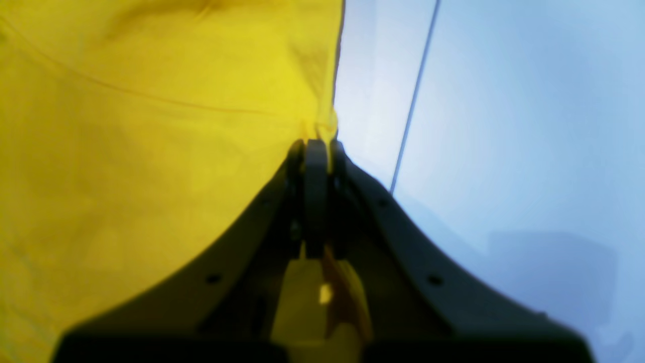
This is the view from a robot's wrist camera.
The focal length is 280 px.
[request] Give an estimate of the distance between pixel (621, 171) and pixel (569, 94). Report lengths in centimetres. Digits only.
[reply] 3.5
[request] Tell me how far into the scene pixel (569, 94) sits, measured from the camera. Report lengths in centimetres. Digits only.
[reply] 10.2
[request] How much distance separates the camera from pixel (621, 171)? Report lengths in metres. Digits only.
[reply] 0.102
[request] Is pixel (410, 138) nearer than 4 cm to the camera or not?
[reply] No.
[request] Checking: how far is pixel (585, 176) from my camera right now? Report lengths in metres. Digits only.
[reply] 0.103
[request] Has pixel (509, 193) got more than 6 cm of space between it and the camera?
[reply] Yes.
